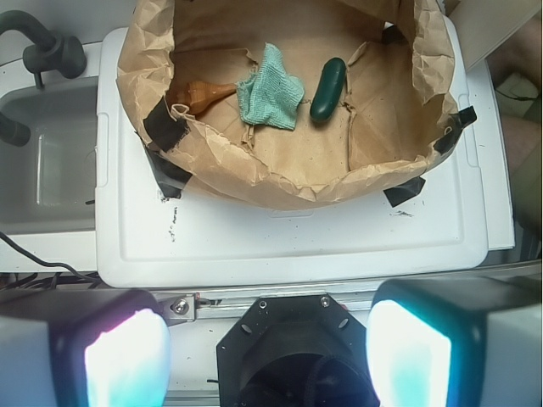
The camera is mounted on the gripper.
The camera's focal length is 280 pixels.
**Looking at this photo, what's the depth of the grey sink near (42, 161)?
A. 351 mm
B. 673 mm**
A

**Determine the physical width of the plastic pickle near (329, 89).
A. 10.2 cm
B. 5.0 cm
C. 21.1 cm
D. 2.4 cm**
D

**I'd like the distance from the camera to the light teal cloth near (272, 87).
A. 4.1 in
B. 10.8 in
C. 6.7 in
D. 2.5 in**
B

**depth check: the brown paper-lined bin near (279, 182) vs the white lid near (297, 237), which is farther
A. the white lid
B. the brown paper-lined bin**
A

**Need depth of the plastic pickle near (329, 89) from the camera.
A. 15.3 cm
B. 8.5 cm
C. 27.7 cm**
C

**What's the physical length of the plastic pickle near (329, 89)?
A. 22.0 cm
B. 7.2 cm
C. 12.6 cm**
B

